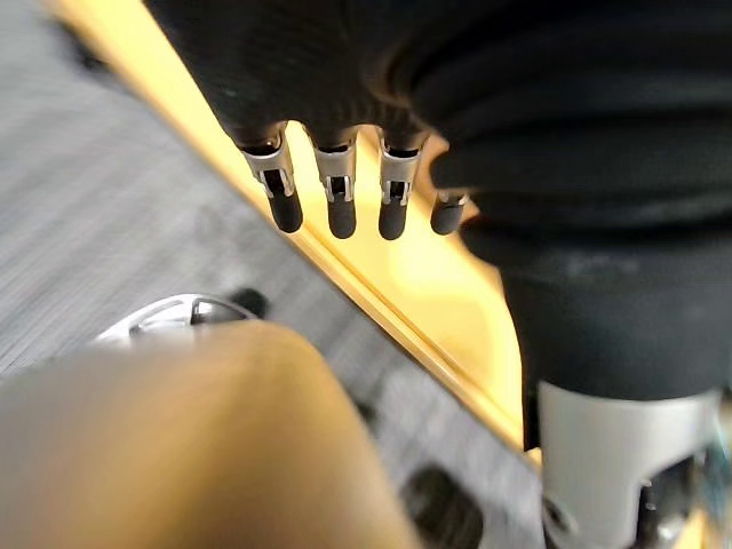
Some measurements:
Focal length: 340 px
Depth of the spot at pixel [168, 235] minus depth of the spot at pixel [111, 363]?
=> My estimate is 402 millimetres.
Work out how far the spot at pixel [301, 86] is from the spot at pixel [168, 235].
=> It's about 522 millimetres.
I'd like the distance from the camera to the spot at pixel [280, 524].
=> Around 85 millimetres.
